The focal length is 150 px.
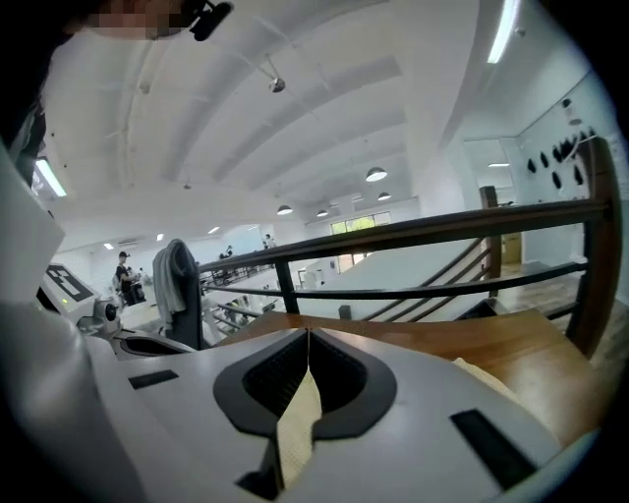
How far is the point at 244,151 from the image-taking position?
3.003m

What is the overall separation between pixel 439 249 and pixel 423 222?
5.340 feet

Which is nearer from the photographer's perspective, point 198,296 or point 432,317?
point 198,296

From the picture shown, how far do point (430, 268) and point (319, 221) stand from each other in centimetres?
440.7

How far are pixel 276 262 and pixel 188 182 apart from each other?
446.6 cm

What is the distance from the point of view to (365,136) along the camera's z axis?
301.4 cm

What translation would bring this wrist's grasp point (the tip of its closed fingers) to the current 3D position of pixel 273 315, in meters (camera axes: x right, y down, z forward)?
(-0.161, 0.213, 0.514)

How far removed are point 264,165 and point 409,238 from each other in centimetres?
446.2

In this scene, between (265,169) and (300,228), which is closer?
(265,169)

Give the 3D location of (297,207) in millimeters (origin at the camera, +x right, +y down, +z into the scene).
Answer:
(-548, -1853, 5516)

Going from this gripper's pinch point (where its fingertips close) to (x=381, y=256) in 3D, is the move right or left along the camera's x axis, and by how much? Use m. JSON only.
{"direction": "right", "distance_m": 0.948}

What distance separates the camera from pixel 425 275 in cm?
156.6

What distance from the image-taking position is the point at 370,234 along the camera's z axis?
0.450 metres

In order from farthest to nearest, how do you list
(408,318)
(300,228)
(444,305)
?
1. (300,228)
2. (408,318)
3. (444,305)

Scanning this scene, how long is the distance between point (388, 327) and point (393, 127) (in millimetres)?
4434

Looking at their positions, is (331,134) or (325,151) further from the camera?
(325,151)

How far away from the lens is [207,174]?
133.18 inches

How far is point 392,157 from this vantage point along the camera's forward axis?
3.795m

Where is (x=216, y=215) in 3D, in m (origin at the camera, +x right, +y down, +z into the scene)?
(-2.879, -1.227, 3.974)

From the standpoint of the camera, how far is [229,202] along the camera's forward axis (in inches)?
166.45

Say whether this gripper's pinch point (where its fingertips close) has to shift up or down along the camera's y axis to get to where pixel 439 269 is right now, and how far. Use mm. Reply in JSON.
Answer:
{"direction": "down", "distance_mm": 114}

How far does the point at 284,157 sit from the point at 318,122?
1.362 meters

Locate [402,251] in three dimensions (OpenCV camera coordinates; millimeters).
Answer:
(1158, -50, 1713)

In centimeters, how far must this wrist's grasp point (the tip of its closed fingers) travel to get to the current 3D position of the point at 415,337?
37.5

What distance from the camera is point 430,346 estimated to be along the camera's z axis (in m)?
0.259

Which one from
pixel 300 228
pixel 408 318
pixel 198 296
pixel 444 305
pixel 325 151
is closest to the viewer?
pixel 198 296

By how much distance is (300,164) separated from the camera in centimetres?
394.1
